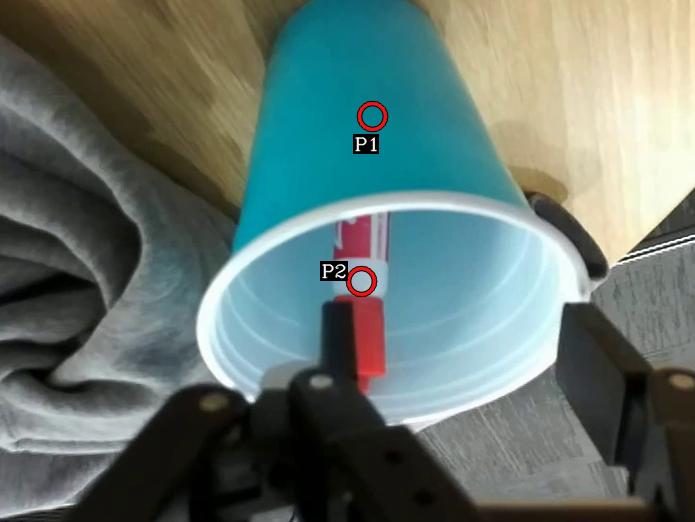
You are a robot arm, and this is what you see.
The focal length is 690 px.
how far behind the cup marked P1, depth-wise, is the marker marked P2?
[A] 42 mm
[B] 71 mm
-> [A]
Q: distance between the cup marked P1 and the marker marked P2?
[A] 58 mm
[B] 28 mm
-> [A]
